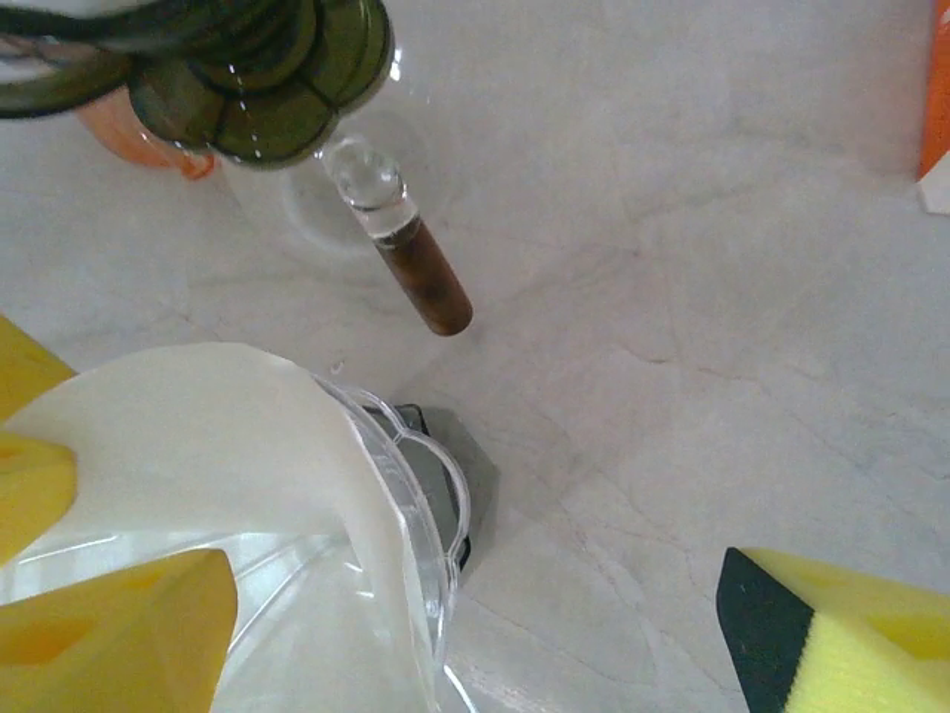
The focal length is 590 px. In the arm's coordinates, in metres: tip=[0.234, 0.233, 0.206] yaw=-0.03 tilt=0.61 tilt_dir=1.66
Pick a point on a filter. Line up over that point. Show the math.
Filter: pixel (193, 431)
Going straight down, the gripper lands at: (509, 490)
Offset right in the image: about -0.067 m
Offset up in the image: about 0.025 m
Image right, in the arm's axes = (cos(yaw), sin(yaw)) = (cos(-0.03), sin(-0.03)) = (1.000, -0.030)
Image up, in the arm's axes = (-sin(yaw), cos(yaw)) = (0.030, 1.000)
Move = offset right * image right + offset up * image up = -0.067 * (1.000, -0.030) + 0.025 * (0.030, 1.000) = (-0.066, 0.027) m
Target = tip + move = (0.234, 0.233) + (-0.066, 0.027) = (0.168, 0.260) m
Distance to move = sqrt((-0.066)^2 + 0.027^2) = 0.071 m
Lined up already (within 0.02 m)? 0.071 >= 0.02, so no
